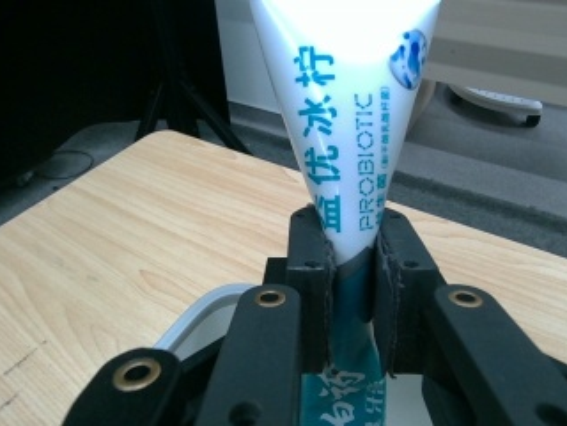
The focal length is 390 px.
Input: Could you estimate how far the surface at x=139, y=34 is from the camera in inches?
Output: 58.4 in
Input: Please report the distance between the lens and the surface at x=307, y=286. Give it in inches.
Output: 3.0 in
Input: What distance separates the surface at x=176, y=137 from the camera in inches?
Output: 18.9 in
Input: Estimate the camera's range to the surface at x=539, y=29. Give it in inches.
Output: 37.7 in
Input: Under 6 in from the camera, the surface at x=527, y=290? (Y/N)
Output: N
